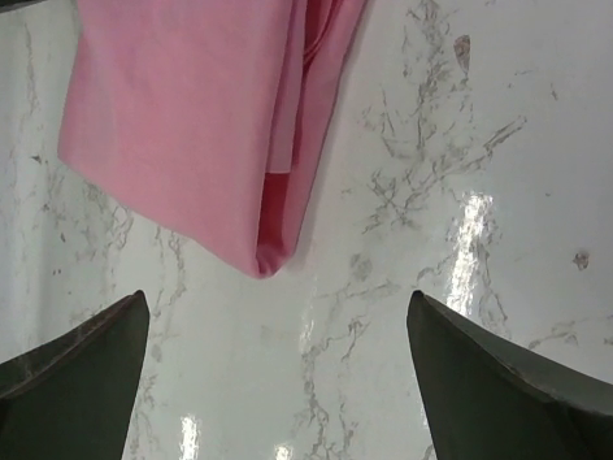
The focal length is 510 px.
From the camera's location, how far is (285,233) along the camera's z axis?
10.58 inches

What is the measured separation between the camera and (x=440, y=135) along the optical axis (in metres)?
0.22

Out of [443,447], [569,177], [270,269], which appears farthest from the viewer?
[270,269]

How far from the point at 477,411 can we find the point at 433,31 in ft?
0.57

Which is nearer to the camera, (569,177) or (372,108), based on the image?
(569,177)

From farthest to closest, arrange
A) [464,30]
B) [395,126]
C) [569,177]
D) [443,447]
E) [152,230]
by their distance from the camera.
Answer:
[152,230], [395,126], [464,30], [569,177], [443,447]

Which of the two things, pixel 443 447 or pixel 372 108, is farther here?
pixel 372 108

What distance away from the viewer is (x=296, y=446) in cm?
28.4

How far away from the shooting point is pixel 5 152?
0.53 meters

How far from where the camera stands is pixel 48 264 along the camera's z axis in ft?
1.57

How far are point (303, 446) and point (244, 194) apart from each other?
0.14 metres

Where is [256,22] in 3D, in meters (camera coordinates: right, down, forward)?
(-0.024, -0.098, 0.239)

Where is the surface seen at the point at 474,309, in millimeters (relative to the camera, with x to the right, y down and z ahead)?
(70, 34, 216)

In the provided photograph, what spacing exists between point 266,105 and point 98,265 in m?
0.26

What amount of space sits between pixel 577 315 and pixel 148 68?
0.819 feet

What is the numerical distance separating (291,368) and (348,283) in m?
0.07

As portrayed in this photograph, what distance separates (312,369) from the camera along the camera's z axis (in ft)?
0.90

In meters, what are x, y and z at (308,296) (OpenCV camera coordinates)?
(0.001, 0.036, 0.273)

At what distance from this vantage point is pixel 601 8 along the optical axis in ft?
0.60

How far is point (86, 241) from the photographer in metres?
0.43

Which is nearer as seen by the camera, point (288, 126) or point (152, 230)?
point (288, 126)

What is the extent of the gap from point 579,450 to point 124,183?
30.0 cm

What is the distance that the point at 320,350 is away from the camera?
0.27 metres
